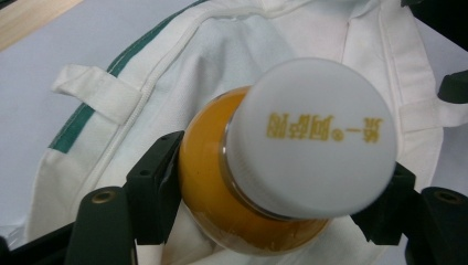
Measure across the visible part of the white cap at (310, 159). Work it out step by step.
True size ≈ 3.2 cm
Edge pixels: (310, 59), (310, 218)
Apparent size = 218 - 59 = 159 px
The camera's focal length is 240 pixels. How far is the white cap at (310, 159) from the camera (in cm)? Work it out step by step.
Depth = focal length × true size / apparent size = 240 × 3.2 / 159 = 4.8 cm
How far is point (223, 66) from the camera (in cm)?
15.7
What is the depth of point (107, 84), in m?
0.147
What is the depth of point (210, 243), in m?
0.191
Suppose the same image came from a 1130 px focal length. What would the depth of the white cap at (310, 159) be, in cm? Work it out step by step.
Depth = focal length × true size / apparent size = 1130 × 3.2 / 159 = 22.7 cm
